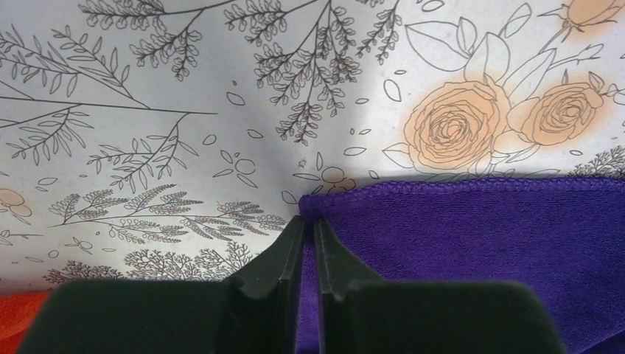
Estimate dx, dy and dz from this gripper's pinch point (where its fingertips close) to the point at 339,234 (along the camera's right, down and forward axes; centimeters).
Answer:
(1.5, 0.6, 0.2)

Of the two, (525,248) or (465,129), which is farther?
(525,248)

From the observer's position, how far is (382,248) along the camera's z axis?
158 mm

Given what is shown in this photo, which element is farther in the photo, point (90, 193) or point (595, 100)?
point (90, 193)

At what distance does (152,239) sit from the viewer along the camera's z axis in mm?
155

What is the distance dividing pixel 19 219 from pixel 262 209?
0.11 metres

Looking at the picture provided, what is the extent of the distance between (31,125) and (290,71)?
100 mm

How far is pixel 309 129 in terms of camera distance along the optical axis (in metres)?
0.12

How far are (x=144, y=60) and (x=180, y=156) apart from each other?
38mm

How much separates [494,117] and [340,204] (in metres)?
0.07

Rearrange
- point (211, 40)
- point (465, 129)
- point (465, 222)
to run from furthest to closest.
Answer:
point (465, 222), point (465, 129), point (211, 40)

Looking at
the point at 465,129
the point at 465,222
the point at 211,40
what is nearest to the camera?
the point at 211,40

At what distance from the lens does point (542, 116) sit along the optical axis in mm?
121

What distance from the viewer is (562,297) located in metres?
0.18

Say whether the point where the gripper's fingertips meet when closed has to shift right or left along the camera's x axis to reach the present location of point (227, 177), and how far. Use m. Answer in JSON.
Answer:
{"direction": "left", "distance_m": 0.034}

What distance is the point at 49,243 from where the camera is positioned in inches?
6.13

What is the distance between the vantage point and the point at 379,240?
0.509ft

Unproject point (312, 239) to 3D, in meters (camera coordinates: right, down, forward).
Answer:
(-0.001, 0.027, 0.147)

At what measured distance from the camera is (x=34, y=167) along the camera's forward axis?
0.424 ft

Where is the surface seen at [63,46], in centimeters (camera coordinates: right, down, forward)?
(-8.1, -4.3, 10.2)

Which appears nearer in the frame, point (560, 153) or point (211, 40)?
point (211, 40)

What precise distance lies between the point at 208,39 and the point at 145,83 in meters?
0.03

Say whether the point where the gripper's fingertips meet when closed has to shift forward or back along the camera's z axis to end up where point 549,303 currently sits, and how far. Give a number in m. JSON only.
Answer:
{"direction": "forward", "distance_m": 0.039}

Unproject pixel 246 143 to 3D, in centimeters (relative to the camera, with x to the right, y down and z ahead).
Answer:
(-2.6, -1.4, 12.5)

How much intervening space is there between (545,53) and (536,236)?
0.09 meters

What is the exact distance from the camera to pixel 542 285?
7.01 inches

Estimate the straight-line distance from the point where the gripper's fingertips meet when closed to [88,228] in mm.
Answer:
105
